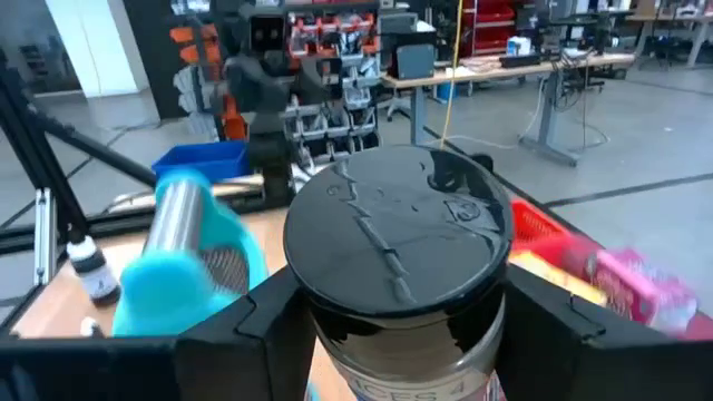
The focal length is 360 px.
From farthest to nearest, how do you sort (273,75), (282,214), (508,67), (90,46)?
(90,46) > (508,67) > (282,214) > (273,75)

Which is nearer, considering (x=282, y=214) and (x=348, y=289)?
(x=348, y=289)

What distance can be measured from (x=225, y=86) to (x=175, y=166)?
2.079 metres

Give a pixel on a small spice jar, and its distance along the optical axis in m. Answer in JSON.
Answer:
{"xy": [396, 256], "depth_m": 0.065}

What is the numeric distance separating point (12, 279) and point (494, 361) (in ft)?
2.452

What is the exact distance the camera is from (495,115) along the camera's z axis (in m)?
4.047

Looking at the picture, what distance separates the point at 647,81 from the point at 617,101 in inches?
50.54

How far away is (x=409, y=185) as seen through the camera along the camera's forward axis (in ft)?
0.260

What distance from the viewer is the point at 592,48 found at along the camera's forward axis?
8.424 ft

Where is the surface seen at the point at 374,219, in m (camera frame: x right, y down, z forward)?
(0.003, 0.003, 0.072)

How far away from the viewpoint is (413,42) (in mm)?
2135

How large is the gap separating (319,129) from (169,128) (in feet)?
9.605

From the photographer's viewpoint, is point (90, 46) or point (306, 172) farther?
point (90, 46)

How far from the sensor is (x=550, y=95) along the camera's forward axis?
268.4 cm

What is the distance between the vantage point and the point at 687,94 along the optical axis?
4.239 m

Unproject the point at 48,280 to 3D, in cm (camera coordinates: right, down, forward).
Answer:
(-47.4, 11.9, 54.5)

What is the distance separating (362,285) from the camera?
0.062m

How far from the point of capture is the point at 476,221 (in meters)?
0.068
